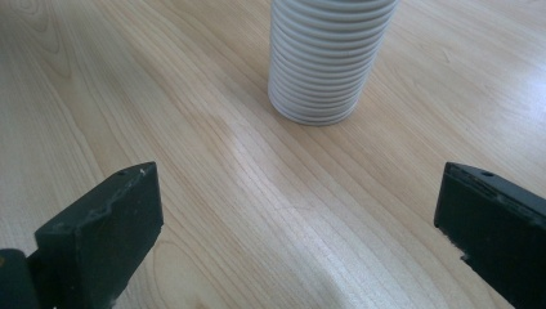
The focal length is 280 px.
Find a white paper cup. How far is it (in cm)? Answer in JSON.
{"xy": [326, 31], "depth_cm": 14.7}
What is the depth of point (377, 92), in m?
0.234
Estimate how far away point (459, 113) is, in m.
0.223
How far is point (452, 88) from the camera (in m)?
0.239
